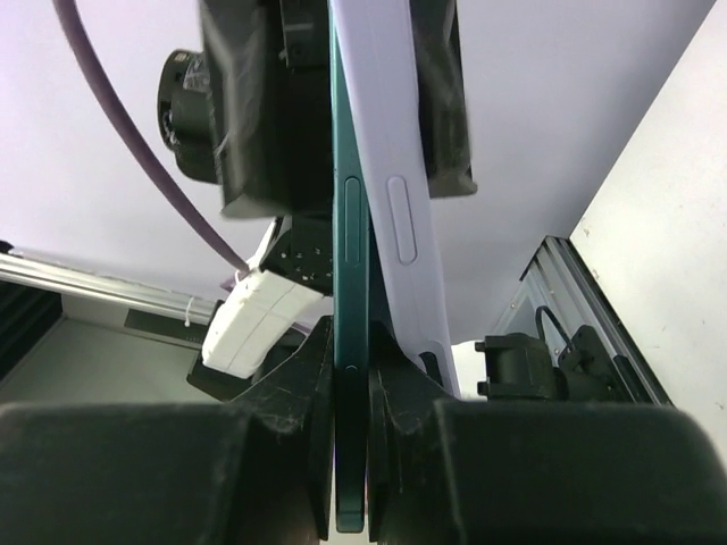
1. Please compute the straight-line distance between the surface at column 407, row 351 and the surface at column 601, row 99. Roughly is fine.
approx. 60 cm
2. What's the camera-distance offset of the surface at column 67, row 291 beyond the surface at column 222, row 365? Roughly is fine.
approx. 32 cm
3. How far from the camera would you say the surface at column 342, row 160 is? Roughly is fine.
approx. 9 cm
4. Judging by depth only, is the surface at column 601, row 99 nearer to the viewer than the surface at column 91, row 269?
yes
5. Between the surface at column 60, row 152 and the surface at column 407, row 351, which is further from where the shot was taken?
the surface at column 60, row 152
